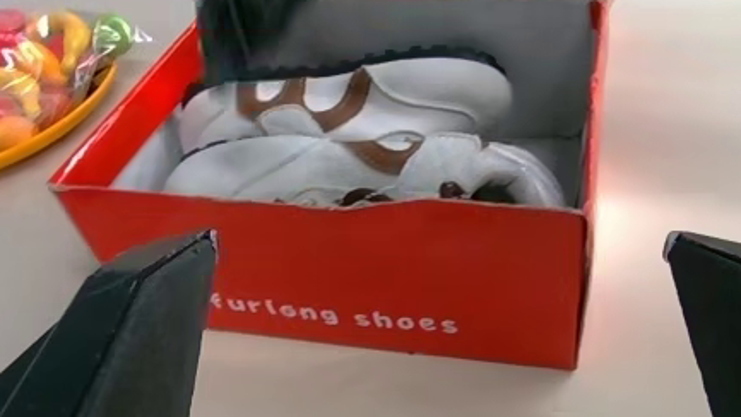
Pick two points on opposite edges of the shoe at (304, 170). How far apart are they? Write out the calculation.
Physical size ≈ 15.1 cm
Edge pixels: (175, 170), (546, 170)
Size in the image = 546 - 175 = 371 px
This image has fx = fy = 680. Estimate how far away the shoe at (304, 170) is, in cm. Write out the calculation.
Depth = focal length × physical size / size in the image = 680 × 15.1 / 371 = 27.7 cm
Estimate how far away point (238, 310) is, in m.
0.273
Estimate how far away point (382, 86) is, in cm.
30.6
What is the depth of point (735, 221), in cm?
29.4
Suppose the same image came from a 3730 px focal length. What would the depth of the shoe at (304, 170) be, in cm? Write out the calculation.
Depth = focal length × physical size / size in the image = 3730 × 15.1 / 371 = 151.8 cm
